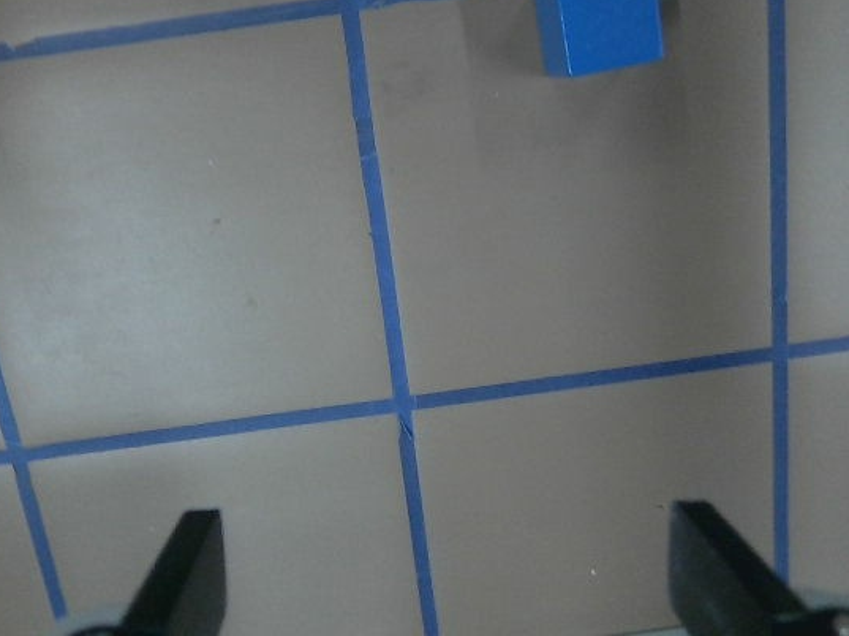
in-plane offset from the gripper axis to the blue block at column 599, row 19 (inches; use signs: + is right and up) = 4, 6
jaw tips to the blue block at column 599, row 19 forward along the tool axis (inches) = 9
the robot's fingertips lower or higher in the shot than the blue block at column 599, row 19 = lower
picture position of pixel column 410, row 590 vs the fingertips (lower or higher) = lower
